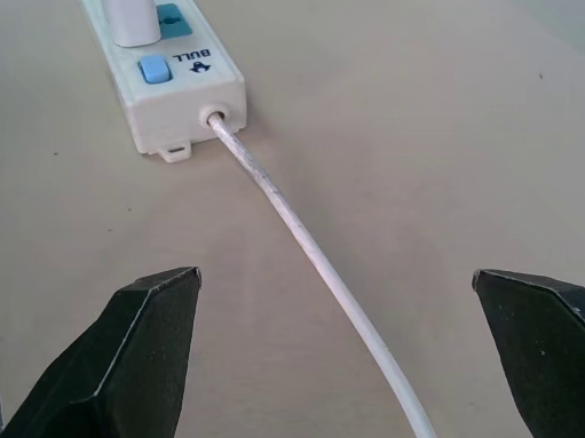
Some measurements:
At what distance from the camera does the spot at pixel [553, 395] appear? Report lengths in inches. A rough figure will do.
Looks like 3 in.

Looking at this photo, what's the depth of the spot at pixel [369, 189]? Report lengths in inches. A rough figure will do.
Close to 9 in.

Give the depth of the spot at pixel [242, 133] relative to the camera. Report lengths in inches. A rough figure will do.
About 10 in from the camera.

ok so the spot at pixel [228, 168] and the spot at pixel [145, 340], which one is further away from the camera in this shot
The spot at pixel [228, 168], it's more distant.

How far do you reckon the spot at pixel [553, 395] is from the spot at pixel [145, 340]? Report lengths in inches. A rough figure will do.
~3 in

